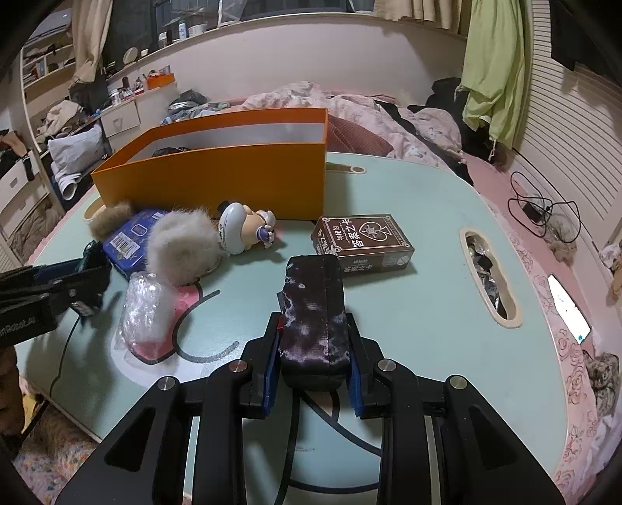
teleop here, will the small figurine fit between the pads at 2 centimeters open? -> no
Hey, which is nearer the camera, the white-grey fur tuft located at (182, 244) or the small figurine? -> the white-grey fur tuft
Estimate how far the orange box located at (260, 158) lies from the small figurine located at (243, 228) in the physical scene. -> roughly 4.9 centimeters
